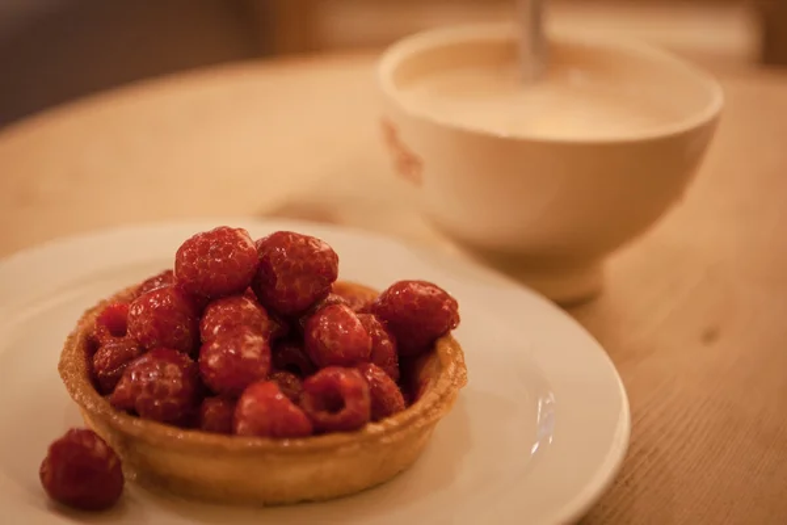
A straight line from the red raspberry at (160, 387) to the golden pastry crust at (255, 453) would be 3 cm long.
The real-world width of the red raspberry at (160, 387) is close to 2 cm.
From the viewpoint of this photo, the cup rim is 55 cm away.
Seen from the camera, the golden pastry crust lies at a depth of 37 cm.
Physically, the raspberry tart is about 11 cm in length.
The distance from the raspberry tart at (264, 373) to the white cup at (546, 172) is 13 cm.
